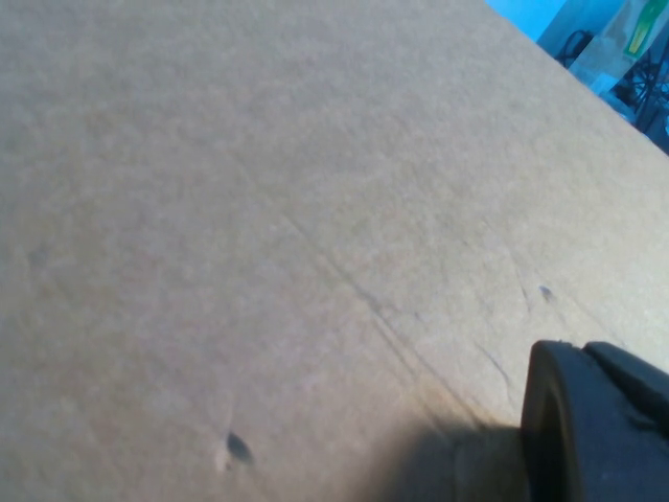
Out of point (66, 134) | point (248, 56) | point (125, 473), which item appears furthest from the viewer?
point (248, 56)

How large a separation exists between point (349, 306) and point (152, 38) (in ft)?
0.279

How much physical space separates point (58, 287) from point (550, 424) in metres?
0.081

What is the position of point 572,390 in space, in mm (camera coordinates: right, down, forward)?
(36, 19, 94)

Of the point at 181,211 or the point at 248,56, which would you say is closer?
the point at 181,211

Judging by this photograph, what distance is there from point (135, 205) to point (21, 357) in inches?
1.50

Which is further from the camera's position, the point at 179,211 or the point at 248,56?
the point at 248,56

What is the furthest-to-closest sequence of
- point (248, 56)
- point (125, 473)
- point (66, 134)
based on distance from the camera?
point (248, 56)
point (66, 134)
point (125, 473)

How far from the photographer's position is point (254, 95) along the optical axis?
0.163 metres

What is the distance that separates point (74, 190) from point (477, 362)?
90 millimetres

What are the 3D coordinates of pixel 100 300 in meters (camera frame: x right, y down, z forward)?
(-0.038, 0.007, 0.105)

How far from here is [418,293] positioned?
145 mm

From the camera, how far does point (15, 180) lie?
0.113 meters

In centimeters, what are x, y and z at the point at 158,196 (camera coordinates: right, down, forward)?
(-3.4, -1.3, 12.6)

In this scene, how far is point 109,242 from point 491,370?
0.277ft

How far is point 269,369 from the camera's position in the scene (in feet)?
0.370

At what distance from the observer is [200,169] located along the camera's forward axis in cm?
13.6

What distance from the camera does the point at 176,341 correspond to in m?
0.107

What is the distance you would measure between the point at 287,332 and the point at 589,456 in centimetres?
5.9

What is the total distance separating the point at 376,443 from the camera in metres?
0.114

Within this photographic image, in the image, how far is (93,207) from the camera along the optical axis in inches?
4.58

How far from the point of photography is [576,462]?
2.98 inches

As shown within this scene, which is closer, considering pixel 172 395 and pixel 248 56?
pixel 172 395
